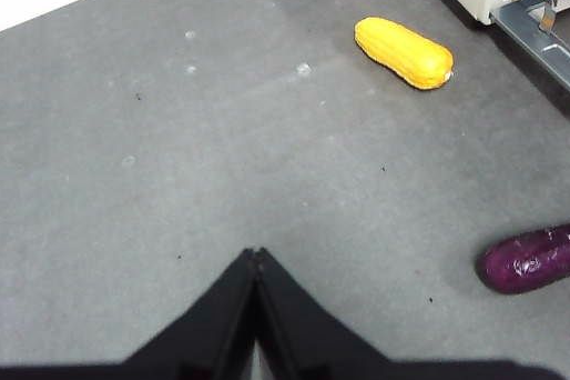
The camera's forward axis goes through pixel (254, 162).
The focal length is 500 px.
Along the camera axes (x right, y down, z forward), how far is the long purple eggplant from the camera in each direction? Give signed values in cm.
Answer: [20.2, 7.3, 37.4]
Using the camera's axis convention (x right, y down, z forward), give the vector in cm that goes from the gripper's fingertips to the yellow corn cob.
Answer: [16.6, -13.5, 39.3]
